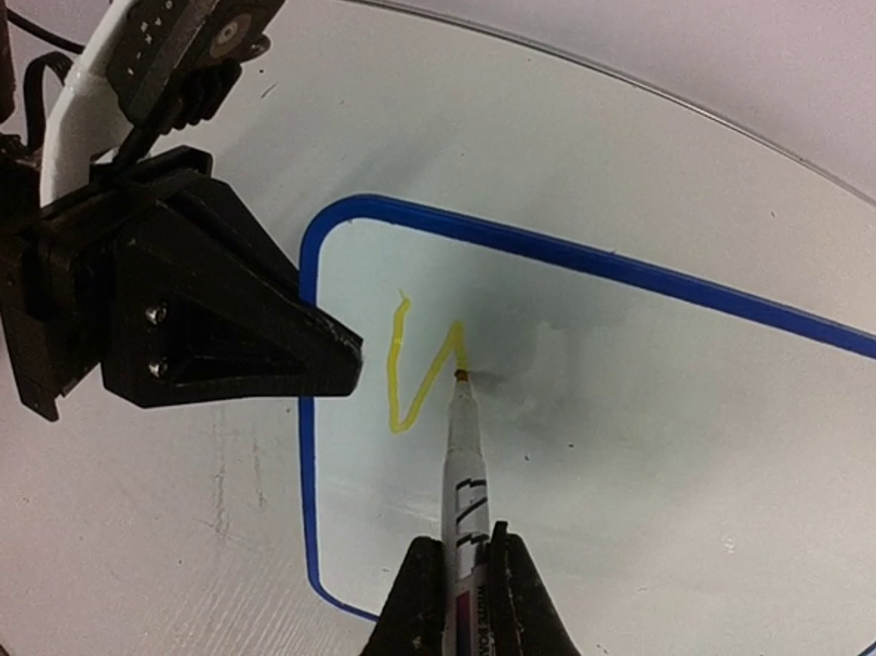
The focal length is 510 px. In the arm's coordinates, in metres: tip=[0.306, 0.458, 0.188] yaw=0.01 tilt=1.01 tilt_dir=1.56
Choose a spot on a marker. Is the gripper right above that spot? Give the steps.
Marker: at (466, 521)
Spot straight below the gripper: (457, 571)
Offset right in the picture ~ -0.002 m
Offset up in the picture ~ 0.007 m
Picture right, in the arm's axes = (cos(yaw), sin(yaw)) = (cos(0.01), sin(0.01)) = (1.000, 0.010)
Picture up, in the arm's axes = (-sin(yaw), cos(yaw)) = (-0.010, 1.000)
Move = offset right * picture right + offset up * picture up = -0.002 * (1.000, 0.010) + 0.007 * (-0.010, 1.000) = (-0.002, 0.007) m
Goal = tip + move = (0.306, 0.458) + (-0.002, 0.007) = (0.304, 0.465) m
Distance to move = sqrt((-0.002)**2 + 0.007**2) = 0.007 m
Lined up (within 0.02 m)? 0.007 < 0.02, so yes
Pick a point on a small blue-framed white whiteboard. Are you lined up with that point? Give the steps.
Small blue-framed white whiteboard: at (845, 381)
Spot straight below the gripper: (457, 571)
Offset right in the picture ~ 0.110 m
Offset up in the picture ~ 0.036 m
Picture right, in the arm's axes = (cos(yaw), sin(yaw)) = (cos(0.01), sin(0.01)) = (1.000, 0.010)
Picture up, in the arm's axes = (-sin(yaw), cos(yaw)) = (-0.010, 1.000)
Move = offset right * picture right + offset up * picture up = 0.110 * (1.000, 0.010) + 0.036 * (-0.010, 1.000) = (0.110, 0.037) m
Goal = tip + move = (0.306, 0.458) + (0.110, 0.037) = (0.416, 0.495) m
Distance to move = sqrt(0.110**2 + 0.037**2) = 0.116 m
Lined up (within 0.02 m)? 0.116 >= 0.02, so no
